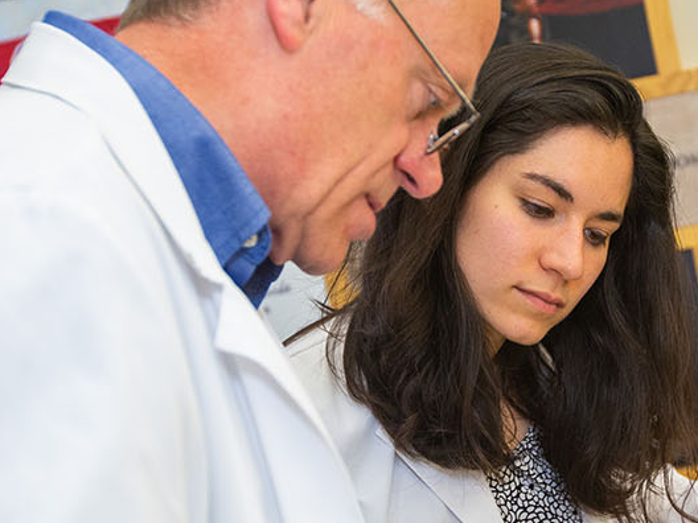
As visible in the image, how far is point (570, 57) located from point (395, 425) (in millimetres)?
526

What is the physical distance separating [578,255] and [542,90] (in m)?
0.22

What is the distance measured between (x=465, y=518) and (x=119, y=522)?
0.98m

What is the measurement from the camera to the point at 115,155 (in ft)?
2.52

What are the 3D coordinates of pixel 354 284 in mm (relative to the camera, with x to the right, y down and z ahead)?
(9, 31, 1706)

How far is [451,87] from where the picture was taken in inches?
37.4

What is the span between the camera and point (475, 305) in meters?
1.60

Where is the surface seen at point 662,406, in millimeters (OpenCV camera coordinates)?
(443, 204, 1779)

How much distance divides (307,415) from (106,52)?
11.1 inches

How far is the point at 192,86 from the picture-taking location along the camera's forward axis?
880mm

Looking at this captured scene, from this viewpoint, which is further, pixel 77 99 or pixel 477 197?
pixel 477 197

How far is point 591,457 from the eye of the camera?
5.56 ft

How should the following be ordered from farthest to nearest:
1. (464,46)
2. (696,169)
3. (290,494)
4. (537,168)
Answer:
(696,169) > (537,168) > (464,46) > (290,494)

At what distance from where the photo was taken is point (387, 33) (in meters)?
0.89

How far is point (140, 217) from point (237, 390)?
14 centimetres

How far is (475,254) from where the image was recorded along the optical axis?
5.23 feet

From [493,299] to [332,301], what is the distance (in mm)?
467

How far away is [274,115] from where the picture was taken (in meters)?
0.87

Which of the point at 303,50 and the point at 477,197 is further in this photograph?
the point at 477,197

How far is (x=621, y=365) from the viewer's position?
177 cm

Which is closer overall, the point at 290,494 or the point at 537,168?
the point at 290,494

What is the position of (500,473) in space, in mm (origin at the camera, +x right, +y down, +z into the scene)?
(201, 281, 1681)

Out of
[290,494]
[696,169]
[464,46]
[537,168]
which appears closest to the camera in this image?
[290,494]
